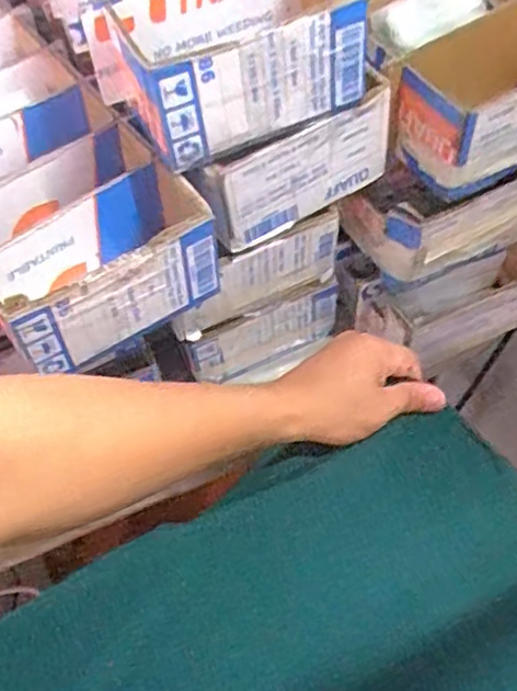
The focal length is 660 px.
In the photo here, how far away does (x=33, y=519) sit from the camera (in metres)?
0.332

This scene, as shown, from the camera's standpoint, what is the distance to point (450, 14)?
0.593 meters

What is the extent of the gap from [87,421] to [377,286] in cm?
35.1

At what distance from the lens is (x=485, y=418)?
0.733 meters

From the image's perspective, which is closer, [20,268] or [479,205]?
[20,268]

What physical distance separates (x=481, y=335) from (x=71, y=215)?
0.395 m

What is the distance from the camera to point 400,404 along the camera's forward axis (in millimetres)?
478

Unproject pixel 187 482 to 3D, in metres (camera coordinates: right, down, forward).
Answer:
(-0.067, 0.130, 0.620)

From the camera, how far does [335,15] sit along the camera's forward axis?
44.4cm

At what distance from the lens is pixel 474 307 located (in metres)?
0.608

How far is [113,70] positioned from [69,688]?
1.381ft

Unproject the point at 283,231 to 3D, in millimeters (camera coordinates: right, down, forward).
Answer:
(20, -91, 552)

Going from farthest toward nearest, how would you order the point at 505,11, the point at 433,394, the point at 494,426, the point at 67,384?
the point at 494,426 → the point at 505,11 → the point at 433,394 → the point at 67,384

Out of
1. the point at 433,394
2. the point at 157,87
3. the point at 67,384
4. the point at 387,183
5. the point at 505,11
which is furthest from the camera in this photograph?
the point at 387,183

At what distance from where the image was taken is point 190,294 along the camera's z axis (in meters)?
0.488

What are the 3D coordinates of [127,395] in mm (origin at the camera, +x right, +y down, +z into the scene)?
(-75, 29, 378)

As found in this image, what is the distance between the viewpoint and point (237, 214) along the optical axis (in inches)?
20.32

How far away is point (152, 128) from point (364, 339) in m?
0.200

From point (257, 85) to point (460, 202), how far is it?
0.198 m

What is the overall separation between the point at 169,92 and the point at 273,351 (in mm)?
287

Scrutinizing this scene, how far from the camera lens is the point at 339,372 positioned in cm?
45.9

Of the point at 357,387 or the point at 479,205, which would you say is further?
the point at 479,205

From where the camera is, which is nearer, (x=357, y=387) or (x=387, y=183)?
(x=357, y=387)
